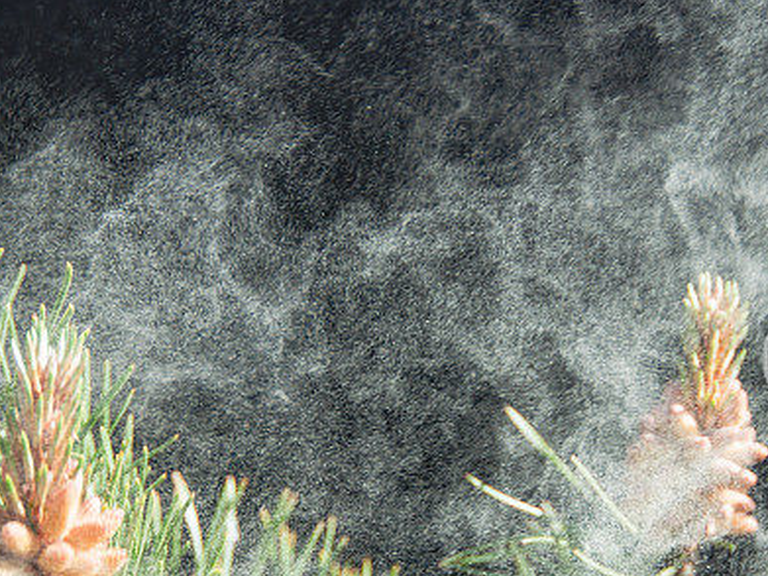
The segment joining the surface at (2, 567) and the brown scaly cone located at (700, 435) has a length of 15.4 cm.
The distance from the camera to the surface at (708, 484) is 31.5 cm.
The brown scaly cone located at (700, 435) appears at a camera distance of 31.8 cm.
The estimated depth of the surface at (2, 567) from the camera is 25.2 cm.
